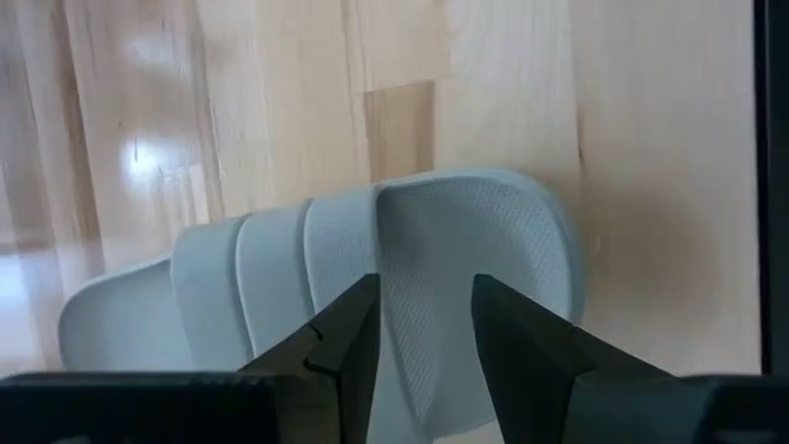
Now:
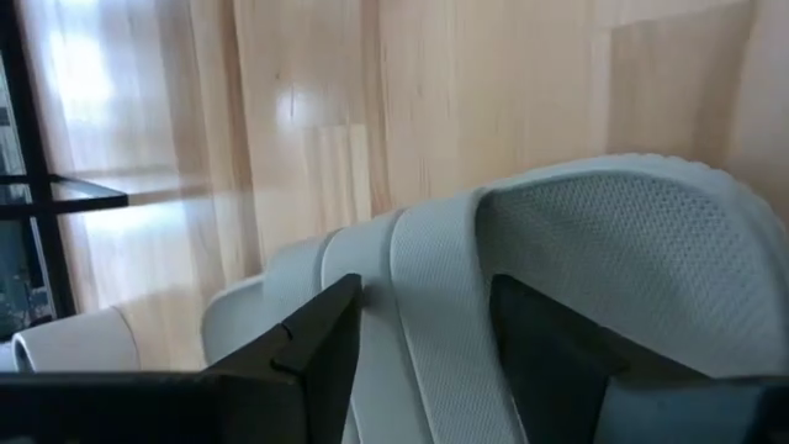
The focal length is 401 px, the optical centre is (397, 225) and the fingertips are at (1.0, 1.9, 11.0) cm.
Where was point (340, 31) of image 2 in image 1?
[177, 88]
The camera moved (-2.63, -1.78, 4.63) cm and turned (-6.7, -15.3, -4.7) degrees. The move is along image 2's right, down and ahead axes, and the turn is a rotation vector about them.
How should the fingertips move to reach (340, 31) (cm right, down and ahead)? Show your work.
Same point in image 1: (177, 88)
Lens distortion: small, but the point shifts too little to triangulate reliably
Depth by eye ≈ 17.1 cm
Right of the camera = (x - centre x) · depth / focal length = (340 - 397) · 17.1 / 401 = -2.4 cm
Down from the camera = (y - centre y) · depth / focal length = (31 - 225) · 17.1 / 401 = -8.3 cm
Offset = (right, down, depth) - fingertips = (-2.4, -8.3, 17.1) - (1.0, 1.9, 11.0) = (-3.4, -10.2, 6.1) cm
Would the fingertips close on that exact spot? no
